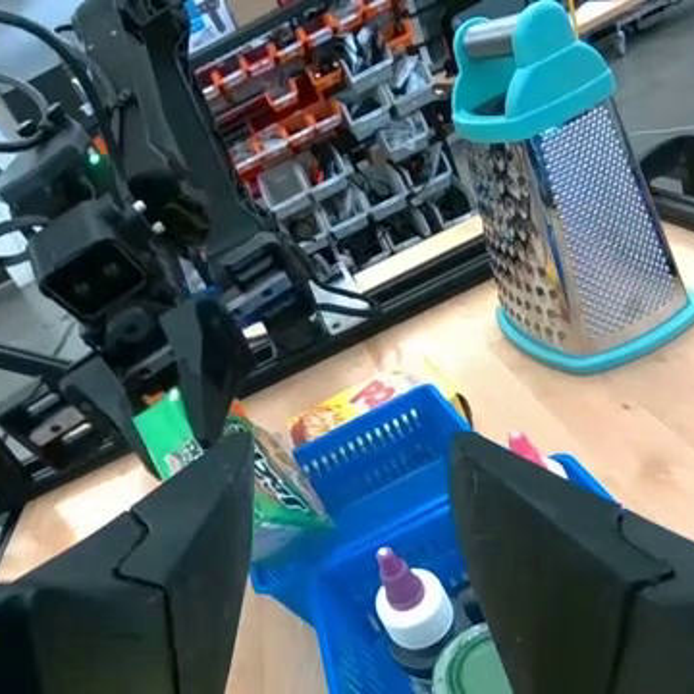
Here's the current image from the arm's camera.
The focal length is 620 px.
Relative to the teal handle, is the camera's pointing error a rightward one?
No
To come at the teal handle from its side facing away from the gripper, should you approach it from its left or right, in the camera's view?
Right
